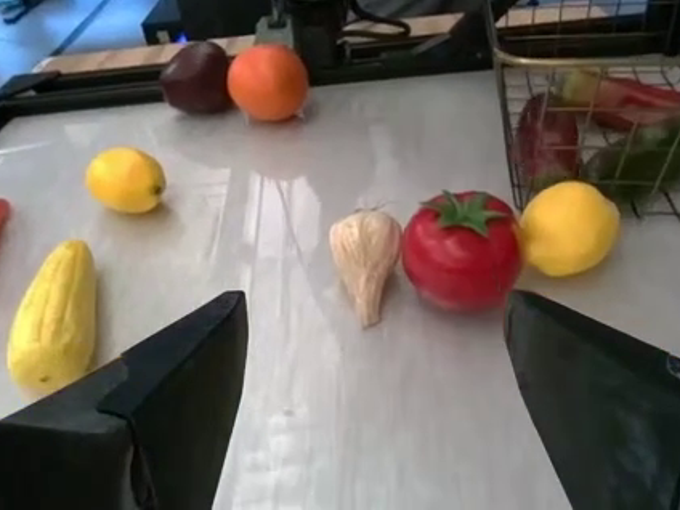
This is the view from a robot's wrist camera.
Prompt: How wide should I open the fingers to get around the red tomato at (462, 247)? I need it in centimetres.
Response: Close to 6.4 cm.

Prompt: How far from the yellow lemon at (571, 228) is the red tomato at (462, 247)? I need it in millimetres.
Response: Best guess: 74 mm.

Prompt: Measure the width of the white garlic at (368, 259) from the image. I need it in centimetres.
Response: 3.6 cm wide.

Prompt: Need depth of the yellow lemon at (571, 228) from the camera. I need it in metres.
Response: Close to 0.296 m.

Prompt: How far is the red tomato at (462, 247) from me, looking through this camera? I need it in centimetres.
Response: It's 27.2 cm away.

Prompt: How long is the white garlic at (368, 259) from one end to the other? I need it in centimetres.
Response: 7.1 cm or so.

